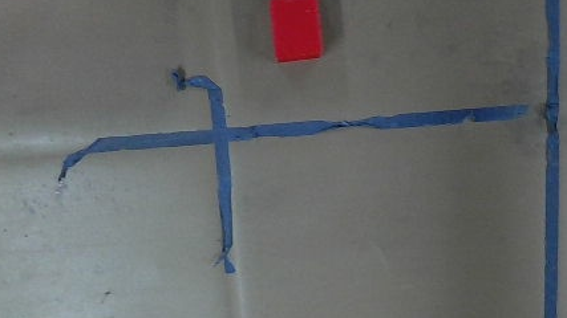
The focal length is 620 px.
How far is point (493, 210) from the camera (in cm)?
45.8
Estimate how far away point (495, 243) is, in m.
0.462
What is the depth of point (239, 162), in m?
0.446
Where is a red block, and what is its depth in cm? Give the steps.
Location: (295, 8)
Edges: (271, 16), (318, 11)
Size in the image = sqrt((318 - 271)^2 + (16 - 11)^2) = 47 px
True size: about 3.1 cm
Depth = focal length * true size / size in the image = 620 * 3.1 / 47 = 40.9 cm
